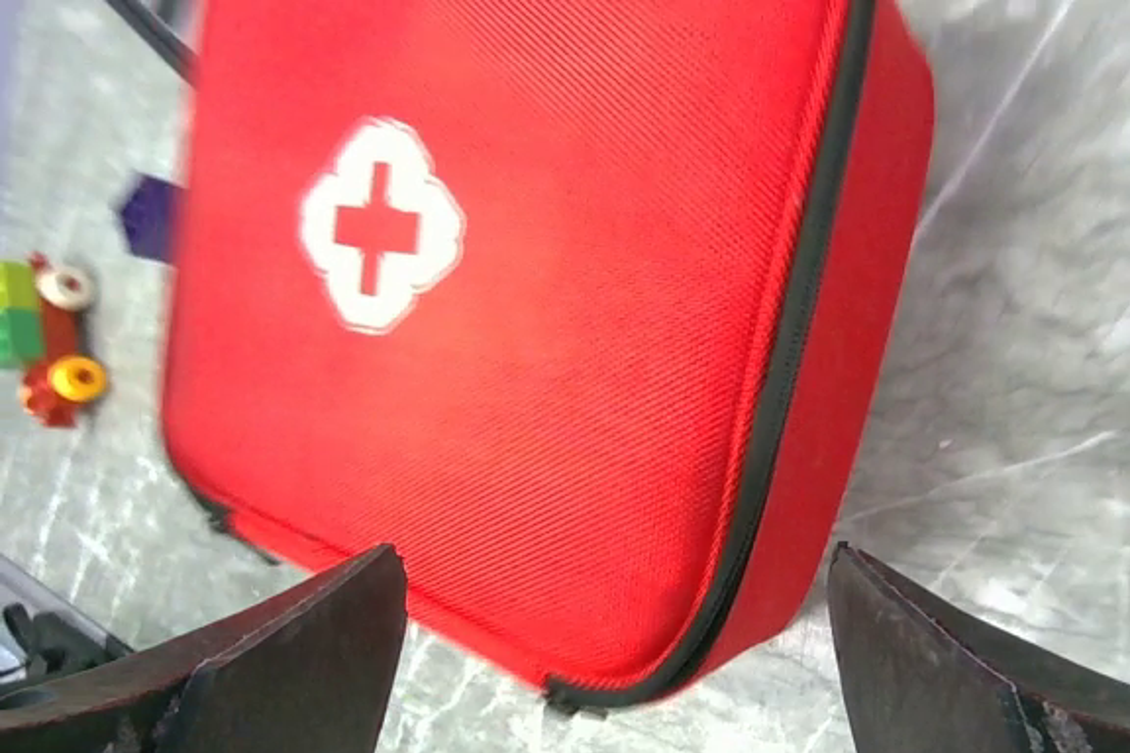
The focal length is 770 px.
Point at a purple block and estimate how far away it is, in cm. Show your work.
Pixel: (146, 216)
Edge pixels: (142, 257), (151, 177)
Size in the image = sqrt((151 - 142)^2 + (257 - 177)^2) = 81 px
Physical size ≈ 4.3 cm
Distance = focal length * physical size / size in the image = 770 * 4.3 / 81 = 40.9 cm
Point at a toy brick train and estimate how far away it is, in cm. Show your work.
Pixel: (46, 295)
Edge pixels: (53, 265), (53, 426)
Size in the image = 426 - 265 = 161 px
Physical size ≈ 10.6 cm
Distance = focal length * physical size / size in the image = 770 * 10.6 / 161 = 50.7 cm
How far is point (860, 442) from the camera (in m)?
0.255
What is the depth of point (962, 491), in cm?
24.6
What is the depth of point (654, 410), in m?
0.189
